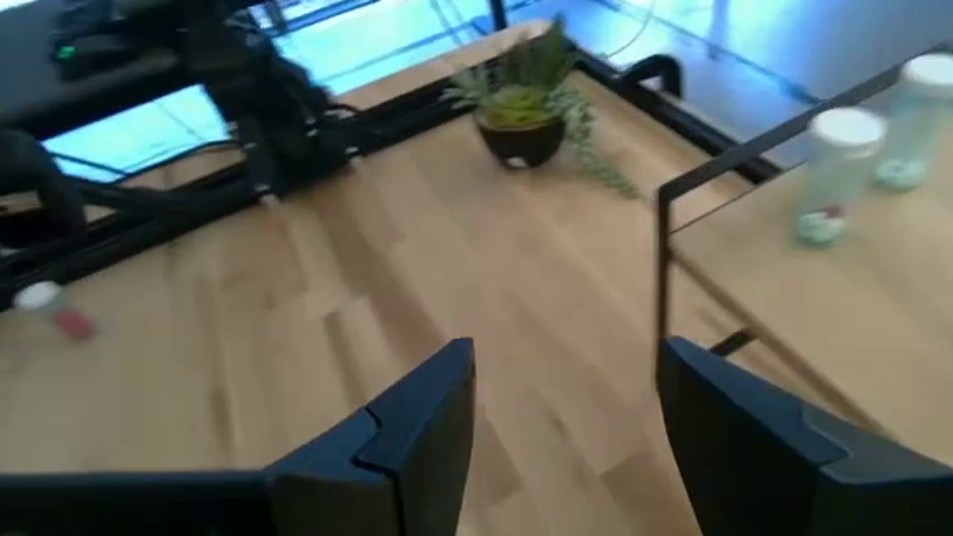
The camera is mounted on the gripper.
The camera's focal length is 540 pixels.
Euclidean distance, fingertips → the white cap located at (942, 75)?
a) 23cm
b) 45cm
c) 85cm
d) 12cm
a
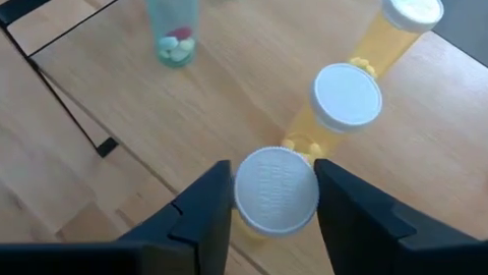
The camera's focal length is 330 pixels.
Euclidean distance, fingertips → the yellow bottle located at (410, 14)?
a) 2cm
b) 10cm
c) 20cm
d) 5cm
b
